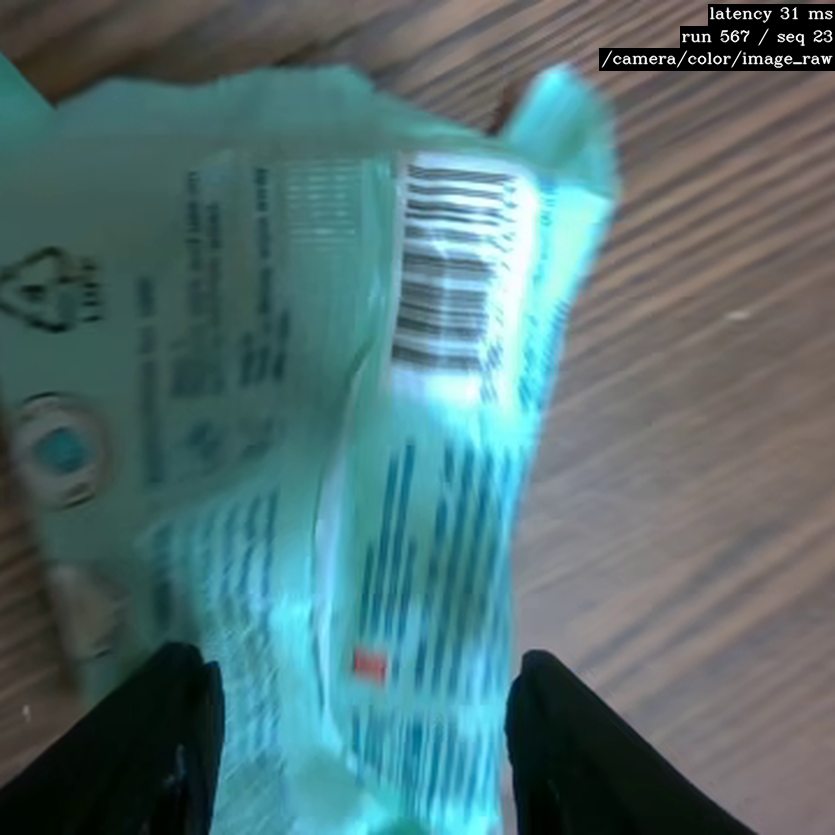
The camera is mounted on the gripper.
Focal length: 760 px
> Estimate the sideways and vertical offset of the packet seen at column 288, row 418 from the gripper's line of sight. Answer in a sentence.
Move 0.7 cm left and 3.2 cm up.
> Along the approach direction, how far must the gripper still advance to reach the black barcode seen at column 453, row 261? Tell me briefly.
1.3 cm more.
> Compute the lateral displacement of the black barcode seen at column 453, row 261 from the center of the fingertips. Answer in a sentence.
My estimate is 1.2 cm right.
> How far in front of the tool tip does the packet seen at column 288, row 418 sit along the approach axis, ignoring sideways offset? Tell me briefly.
Around 1.1 cm forward.
